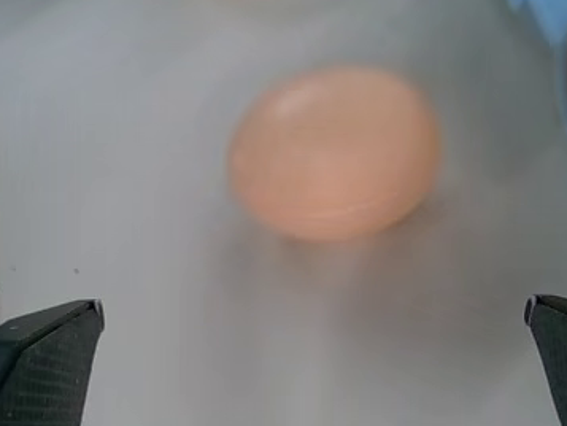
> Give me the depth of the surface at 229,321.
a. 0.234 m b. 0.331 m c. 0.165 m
c.
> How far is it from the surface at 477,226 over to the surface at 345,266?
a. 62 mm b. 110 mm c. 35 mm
c.
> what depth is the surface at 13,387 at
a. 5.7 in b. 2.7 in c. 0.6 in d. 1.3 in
b.
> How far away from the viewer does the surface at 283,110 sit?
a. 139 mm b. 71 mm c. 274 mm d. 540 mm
a.
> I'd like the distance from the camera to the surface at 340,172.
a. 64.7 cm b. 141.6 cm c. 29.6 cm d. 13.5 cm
d.
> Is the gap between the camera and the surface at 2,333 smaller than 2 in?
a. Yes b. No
b.
